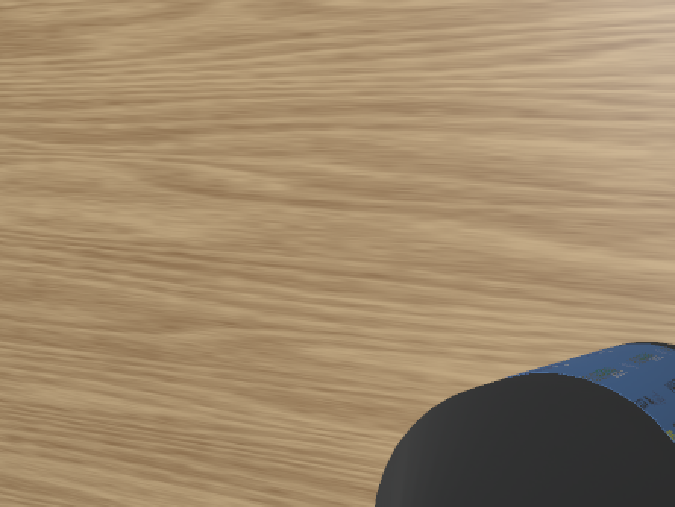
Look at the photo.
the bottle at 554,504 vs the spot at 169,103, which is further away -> spot at 169,103
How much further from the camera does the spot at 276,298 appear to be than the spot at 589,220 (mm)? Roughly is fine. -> 58
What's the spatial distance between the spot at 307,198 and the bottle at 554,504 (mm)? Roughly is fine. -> 239
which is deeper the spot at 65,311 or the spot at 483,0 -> spot at 65,311
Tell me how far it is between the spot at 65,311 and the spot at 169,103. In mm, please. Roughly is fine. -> 105
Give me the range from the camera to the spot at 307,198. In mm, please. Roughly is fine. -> 402
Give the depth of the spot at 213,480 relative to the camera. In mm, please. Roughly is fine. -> 420
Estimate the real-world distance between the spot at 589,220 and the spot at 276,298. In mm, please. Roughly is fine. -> 130
